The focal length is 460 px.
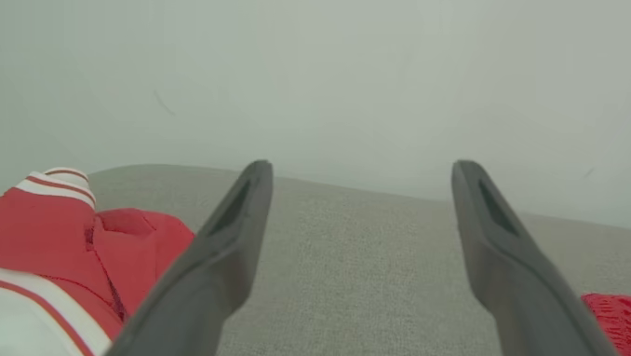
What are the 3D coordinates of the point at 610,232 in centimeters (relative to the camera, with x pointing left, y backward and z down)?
(-29.5, -42.1, 5.5)

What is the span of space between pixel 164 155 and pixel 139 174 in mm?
143

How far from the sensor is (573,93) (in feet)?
1.67

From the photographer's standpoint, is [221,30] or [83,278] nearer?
[83,278]

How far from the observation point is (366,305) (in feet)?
1.00

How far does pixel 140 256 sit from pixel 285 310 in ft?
0.32

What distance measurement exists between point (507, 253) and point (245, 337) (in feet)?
0.76

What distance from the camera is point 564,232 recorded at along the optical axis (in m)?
0.41

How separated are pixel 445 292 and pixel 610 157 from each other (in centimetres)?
36.9

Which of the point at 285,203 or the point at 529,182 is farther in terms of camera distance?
the point at 529,182

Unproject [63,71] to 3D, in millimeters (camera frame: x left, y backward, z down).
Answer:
(318, -583, -135)

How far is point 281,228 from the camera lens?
15.03 inches

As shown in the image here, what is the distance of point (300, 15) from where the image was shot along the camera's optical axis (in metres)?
0.52

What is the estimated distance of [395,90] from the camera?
1.761 feet

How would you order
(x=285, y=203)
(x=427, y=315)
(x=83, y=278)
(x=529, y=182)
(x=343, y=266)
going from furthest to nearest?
(x=529, y=182)
(x=285, y=203)
(x=343, y=266)
(x=427, y=315)
(x=83, y=278)

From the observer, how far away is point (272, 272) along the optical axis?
1.085 ft

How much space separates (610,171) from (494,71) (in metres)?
0.21

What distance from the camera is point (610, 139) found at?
523 millimetres

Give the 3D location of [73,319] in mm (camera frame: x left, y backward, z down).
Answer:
(126, -244, 73)

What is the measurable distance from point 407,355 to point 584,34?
16.79 inches

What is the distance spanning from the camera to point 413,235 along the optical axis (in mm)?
384

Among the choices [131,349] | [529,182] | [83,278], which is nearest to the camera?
[131,349]
